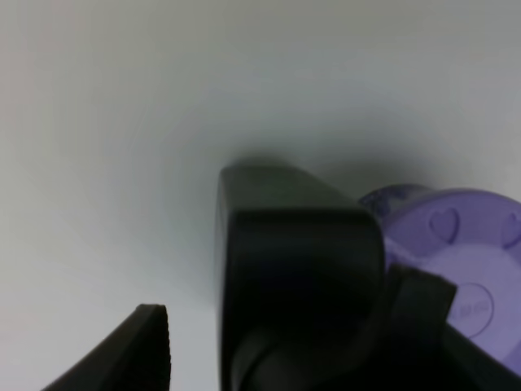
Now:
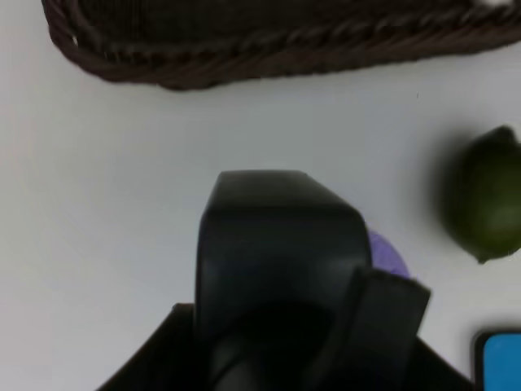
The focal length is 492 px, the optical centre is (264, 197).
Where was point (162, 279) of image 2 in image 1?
[182, 210]
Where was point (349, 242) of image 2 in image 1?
on the gripper
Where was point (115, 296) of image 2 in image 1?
[102, 231]
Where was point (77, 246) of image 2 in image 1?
[37, 140]
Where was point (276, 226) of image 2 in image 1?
moved
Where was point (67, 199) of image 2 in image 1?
[17, 52]
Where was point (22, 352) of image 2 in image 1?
out of view
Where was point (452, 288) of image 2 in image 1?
out of view
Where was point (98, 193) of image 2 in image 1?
[75, 47]
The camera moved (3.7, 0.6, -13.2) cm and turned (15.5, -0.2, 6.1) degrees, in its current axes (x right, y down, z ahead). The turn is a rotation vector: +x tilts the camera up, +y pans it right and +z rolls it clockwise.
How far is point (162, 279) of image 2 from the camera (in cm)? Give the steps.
Same point in image 1: (182, 210)
Lens distortion: small
With the camera's turn undone = (182, 210) rotated by (-15.5, 0.2, -6.1) degrees = (189, 356)
Parallax in y = 356 - 279 = 77 px
Pixels from centre = 356 - 197 = 159 px
Depth = (focal length · move down - pixels from centre · move ahead) / parallax = (492 · 0.6 - 159 · (-13.2)) / 77 = (295.2 - (-2098.8)) / 77 = 2394 / 77 = 31.1 cm
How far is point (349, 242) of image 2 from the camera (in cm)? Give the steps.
Same point in image 1: it moves with the camera, so can't triangulate
Estimated depth ≈ 10.4 cm
